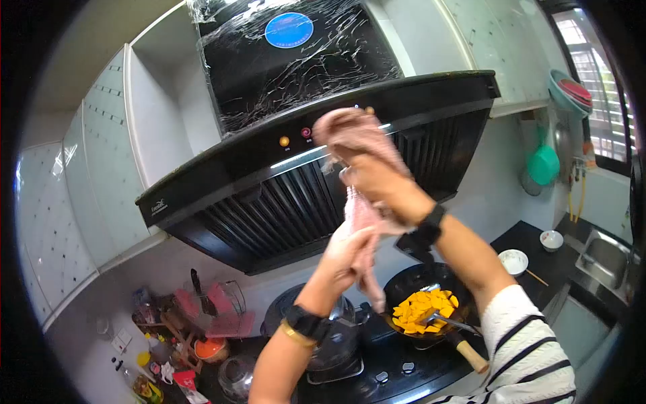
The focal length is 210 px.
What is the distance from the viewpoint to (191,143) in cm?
70.2

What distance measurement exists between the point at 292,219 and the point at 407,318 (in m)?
0.553

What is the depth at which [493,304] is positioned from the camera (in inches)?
6.71

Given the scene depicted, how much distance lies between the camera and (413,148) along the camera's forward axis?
509 mm

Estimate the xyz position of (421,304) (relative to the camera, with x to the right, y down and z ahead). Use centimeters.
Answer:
(35.8, 40.9, 69.4)

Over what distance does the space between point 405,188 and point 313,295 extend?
0.202 metres

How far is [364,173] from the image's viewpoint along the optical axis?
30.6 centimetres

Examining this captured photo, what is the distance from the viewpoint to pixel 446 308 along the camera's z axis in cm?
61.5

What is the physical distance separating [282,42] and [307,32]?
0.177ft

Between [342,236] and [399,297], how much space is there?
0.587 meters

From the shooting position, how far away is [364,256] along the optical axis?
10.83 inches

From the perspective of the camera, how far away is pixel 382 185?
0.303 meters

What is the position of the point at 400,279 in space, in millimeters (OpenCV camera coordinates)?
(261, 292, 708)

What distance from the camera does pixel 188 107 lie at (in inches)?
24.56

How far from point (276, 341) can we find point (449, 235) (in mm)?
271

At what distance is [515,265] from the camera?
2.164 feet

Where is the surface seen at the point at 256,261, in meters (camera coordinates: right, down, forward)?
(-0.277, 0.221, 0.709)
